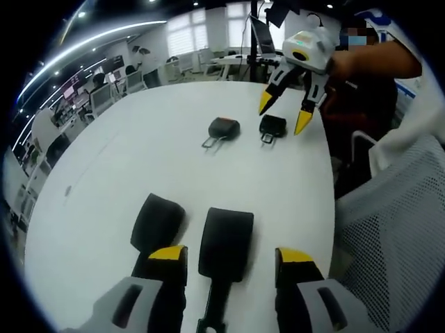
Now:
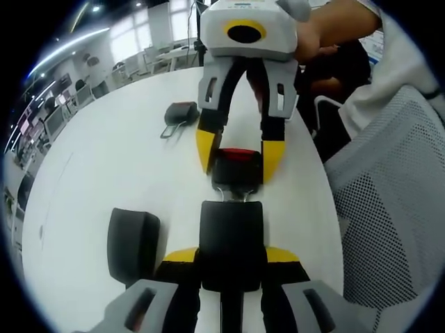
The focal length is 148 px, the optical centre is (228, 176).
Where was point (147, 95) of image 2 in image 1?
[197, 100]
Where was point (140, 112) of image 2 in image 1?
[188, 116]
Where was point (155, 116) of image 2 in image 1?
[200, 122]
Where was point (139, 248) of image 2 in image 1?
[162, 228]
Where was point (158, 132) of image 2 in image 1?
[200, 140]
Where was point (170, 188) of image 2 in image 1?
[200, 189]
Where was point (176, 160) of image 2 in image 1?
[211, 167]
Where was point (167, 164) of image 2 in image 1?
[202, 169]
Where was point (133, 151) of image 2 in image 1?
[175, 150]
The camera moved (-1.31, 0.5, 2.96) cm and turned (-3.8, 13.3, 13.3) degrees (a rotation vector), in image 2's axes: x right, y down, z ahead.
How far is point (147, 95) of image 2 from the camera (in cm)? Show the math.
In image 1: (197, 100)
Lens distortion: too large to triangulate
Estimated depth ≈ 32.3 cm
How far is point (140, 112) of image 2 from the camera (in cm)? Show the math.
In image 1: (188, 116)
Lens distortion: too large to triangulate
Estimated depth ≈ 26.5 cm
